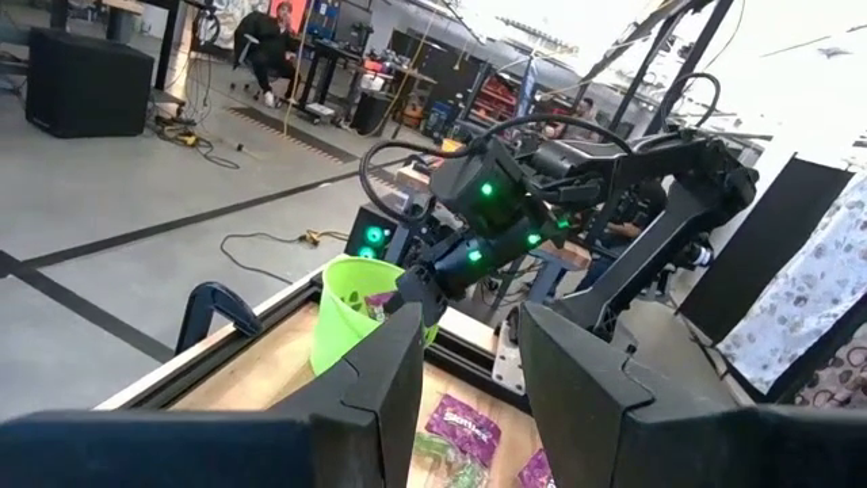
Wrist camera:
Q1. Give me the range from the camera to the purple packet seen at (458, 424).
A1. Around 0.522 m

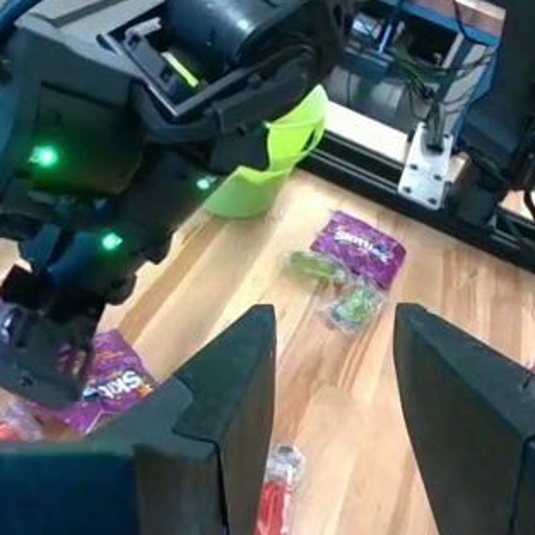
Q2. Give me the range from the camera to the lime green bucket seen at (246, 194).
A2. Around 0.513 m

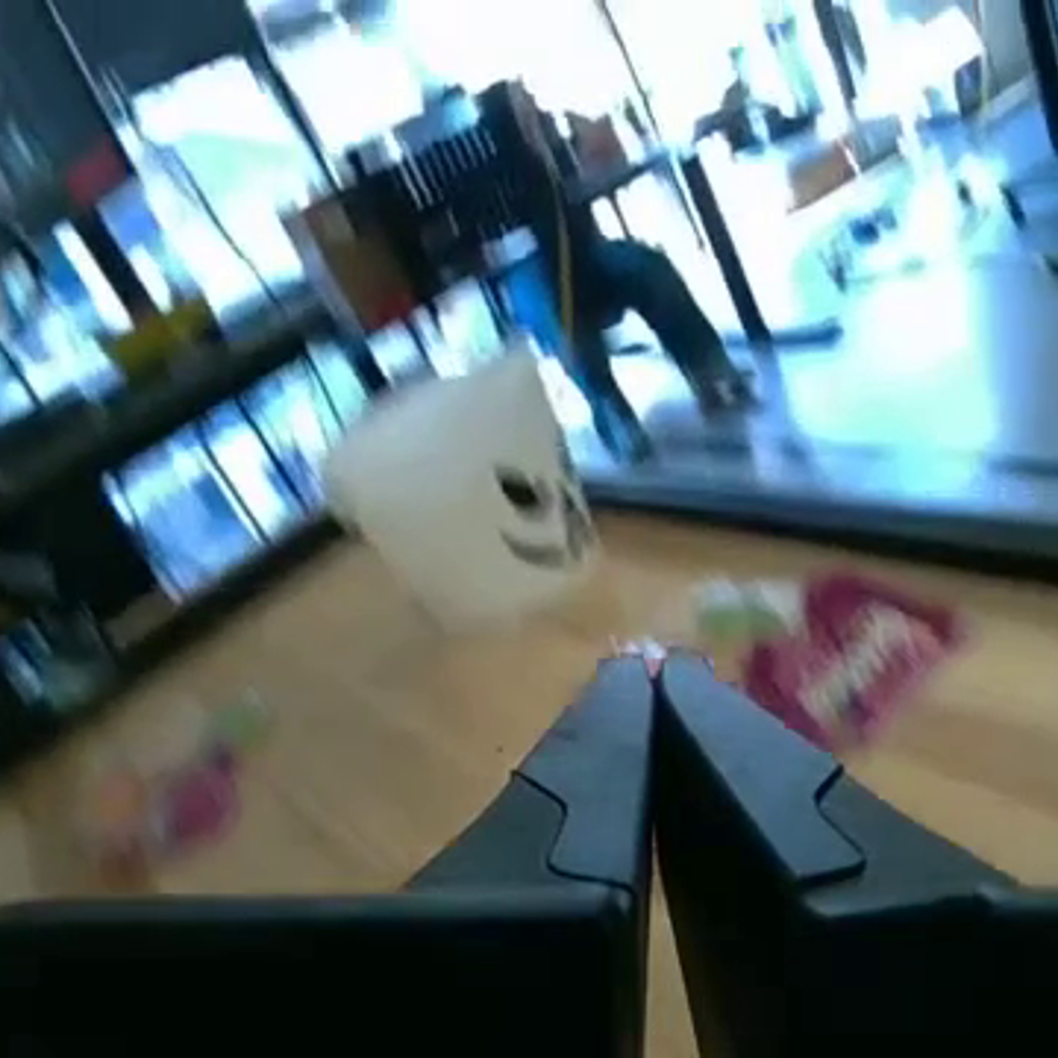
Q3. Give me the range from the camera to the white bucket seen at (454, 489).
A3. Around 0.493 m

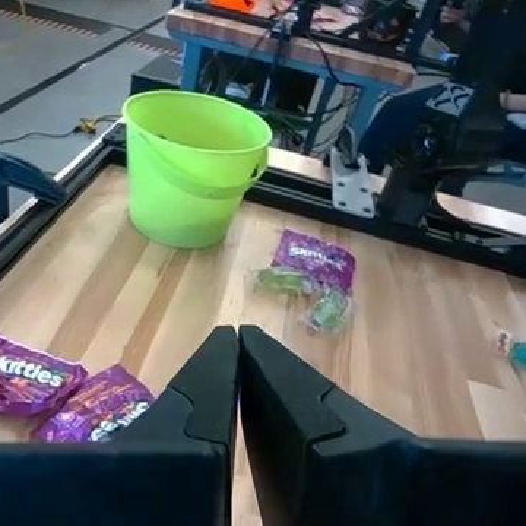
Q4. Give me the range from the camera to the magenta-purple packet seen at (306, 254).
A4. Around 0.504 m

